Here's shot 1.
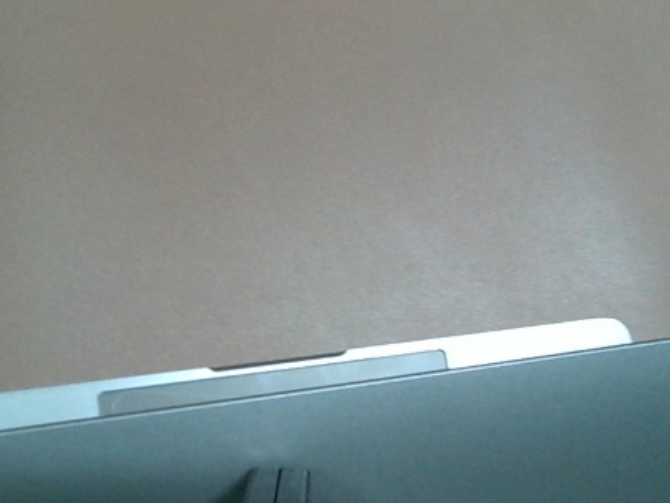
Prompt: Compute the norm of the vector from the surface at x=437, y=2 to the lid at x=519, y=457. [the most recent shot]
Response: approx. 22.3 centimetres

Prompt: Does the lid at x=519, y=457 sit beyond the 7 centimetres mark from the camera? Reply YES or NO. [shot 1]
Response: YES

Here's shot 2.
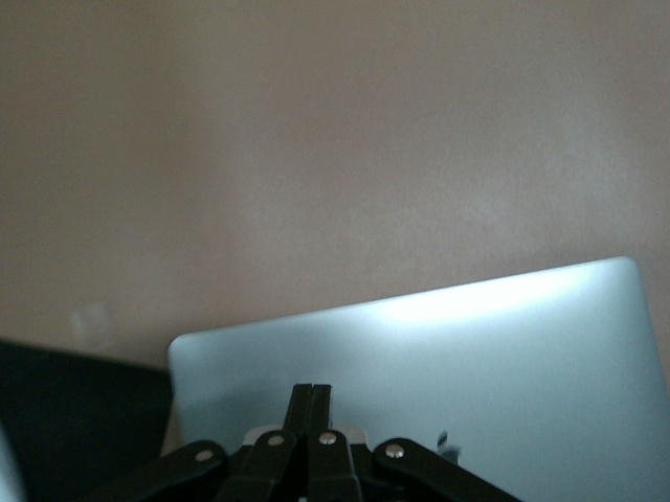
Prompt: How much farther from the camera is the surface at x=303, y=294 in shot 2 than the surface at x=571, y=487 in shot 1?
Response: 9.3 centimetres

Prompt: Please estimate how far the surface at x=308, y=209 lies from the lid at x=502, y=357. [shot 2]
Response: approx. 15.6 centimetres

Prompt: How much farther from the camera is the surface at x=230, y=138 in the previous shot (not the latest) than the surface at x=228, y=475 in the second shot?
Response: 15.7 centimetres

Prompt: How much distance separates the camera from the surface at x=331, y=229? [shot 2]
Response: approx. 26.5 centimetres

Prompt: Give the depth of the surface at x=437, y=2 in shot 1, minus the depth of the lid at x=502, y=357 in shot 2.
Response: 4.6 centimetres

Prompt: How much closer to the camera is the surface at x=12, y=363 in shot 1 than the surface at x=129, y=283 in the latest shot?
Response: 4.0 centimetres

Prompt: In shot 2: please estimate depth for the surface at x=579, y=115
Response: approx. 27.3 centimetres

